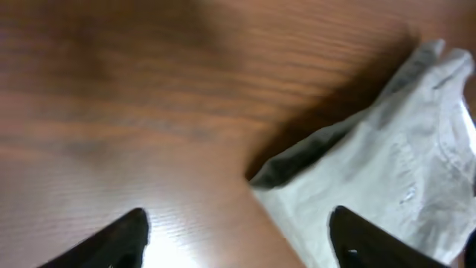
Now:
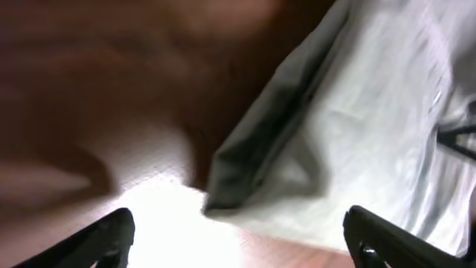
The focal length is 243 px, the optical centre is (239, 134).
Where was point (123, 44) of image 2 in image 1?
[277, 129]
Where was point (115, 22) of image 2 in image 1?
[278, 120]
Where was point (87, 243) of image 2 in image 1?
on the gripper
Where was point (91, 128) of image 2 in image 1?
[252, 161]
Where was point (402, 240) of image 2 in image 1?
on the gripper
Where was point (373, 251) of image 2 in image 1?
on the gripper
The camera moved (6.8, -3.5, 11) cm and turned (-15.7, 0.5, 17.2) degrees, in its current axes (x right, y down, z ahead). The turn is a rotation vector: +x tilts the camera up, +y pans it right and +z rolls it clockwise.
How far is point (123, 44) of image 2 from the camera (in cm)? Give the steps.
In image 1: (277, 129)
Lens distortion: small
Without the rotation = (277, 129) rotated by (15.7, -0.5, -17.2) degrees = (263, 50)
Parallax in x = 263 − 123 = 140 px
Pixels from centre = 263 − 239 = 24 px
Depth = (focal length × move right − pixels from centre × move ahead) ÷ parallax = (243 × 6.8 − 24 × 11) ÷ 140 = (1652.4 − 264) ÷ 140 = 1388.4 ÷ 140 = 9.9 cm
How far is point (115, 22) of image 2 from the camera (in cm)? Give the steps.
In image 1: (278, 120)
Lens distortion: small
Without the rotation = (278, 120) rotated by (15.7, -0.5, -17.2) degrees = (262, 40)
Parallax in x = 262 − 115 = 147 px
Pixels from centre = 262 − 239 = 23 px
Depth = (focal length × move right − pixels from centre × move ahead) ÷ parallax = (243 × 6.8 − 23 × 11) ÷ 147 = (1652.4 − 253) ÷ 147 = 1399.4 ÷ 147 = 9.5 cm
